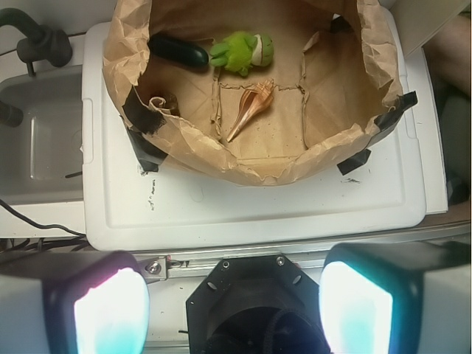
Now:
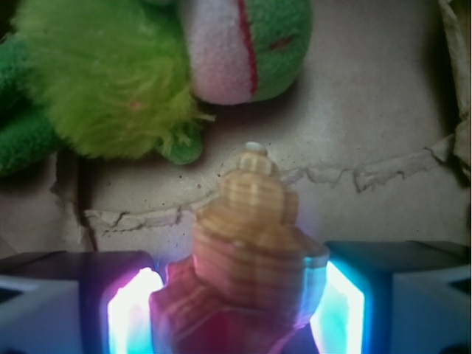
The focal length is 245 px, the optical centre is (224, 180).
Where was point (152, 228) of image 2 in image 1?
[232, 89]
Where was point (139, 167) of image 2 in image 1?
[232, 75]
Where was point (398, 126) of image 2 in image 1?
[290, 78]
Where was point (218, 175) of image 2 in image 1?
[249, 81]
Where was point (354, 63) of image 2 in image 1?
[284, 63]
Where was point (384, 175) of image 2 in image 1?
[284, 87]
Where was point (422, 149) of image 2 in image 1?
[294, 84]
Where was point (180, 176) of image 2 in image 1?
[241, 79]
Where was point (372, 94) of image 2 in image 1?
[286, 70]
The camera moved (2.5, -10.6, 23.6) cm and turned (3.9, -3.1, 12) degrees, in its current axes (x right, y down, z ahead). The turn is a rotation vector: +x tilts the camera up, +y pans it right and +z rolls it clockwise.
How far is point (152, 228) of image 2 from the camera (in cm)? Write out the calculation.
Same point in image 1: (232, 89)
Lens distortion: small
Without the rotation = (232, 89) rotated by (-3.9, 3.1, -12) degrees = (228, 106)
Parallax in y = 106 - 228 = -122 px
Pixels from centre = 106 - 180 = -74 px
Depth = (focal length * move down - pixels from centre * move ahead) / parallax = (245 * (-10.6) - (-74) * 23.6) / (-122) = (-2597 - (-1746.4)) / (-122) = -850.6 / (-122) = 7.0 cm
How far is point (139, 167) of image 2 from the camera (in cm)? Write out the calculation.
Same point in image 1: (232, 75)
Lens distortion: small
Without the rotation = (232, 75) rotated by (-3.9, 3.1, -12) degrees = (225, 93)
Parallax in x = 225 - 139 = 86 px
Pixels from centre = 225 - 224 = 1 px
Depth = (focal length * move right - pixels from centre * move ahead) / parallax = (245 * 2.5 - 1 * 23.6) / 86 = (612.5 - 23.6) / 86 = 588.9 / 86 = 6.8 cm
